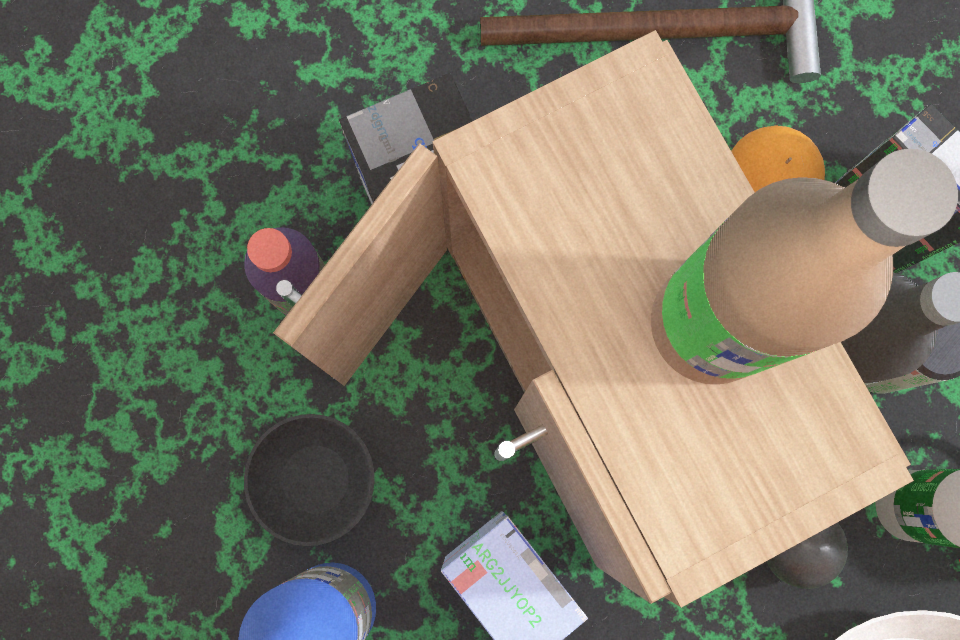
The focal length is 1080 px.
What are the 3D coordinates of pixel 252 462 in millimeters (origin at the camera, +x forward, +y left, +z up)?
(888, 187, -117)

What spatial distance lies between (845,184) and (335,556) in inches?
20.81

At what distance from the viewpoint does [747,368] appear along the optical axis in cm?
56.0

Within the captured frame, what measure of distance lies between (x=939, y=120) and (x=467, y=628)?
0.545 metres

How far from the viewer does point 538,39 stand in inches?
37.86

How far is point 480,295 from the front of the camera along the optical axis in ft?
3.042

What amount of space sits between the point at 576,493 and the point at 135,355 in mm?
420

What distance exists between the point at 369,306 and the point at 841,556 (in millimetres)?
423

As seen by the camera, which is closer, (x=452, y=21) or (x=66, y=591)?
(x=66, y=591)

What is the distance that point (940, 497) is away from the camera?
797 mm

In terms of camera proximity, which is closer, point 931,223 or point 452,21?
point 931,223

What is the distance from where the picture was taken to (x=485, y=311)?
925mm

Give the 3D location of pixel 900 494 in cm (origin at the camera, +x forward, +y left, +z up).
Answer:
(87.2, -34.0, -14.1)

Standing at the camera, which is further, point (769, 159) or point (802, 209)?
point (769, 159)

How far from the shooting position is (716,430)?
0.648 metres

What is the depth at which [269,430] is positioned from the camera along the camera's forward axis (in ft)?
2.914

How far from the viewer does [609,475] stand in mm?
653
